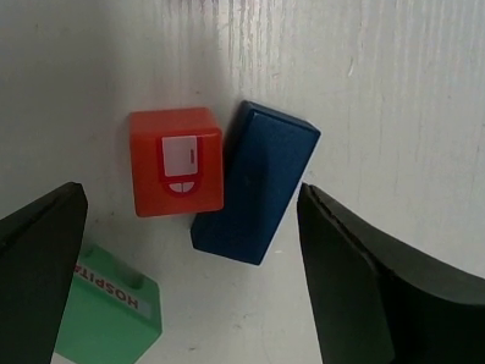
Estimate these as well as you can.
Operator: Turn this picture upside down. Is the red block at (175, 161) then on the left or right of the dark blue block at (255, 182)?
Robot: Right.
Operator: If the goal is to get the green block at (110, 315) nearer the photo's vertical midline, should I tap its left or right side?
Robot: Left.
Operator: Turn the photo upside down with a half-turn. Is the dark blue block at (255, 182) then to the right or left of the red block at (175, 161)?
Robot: Left.
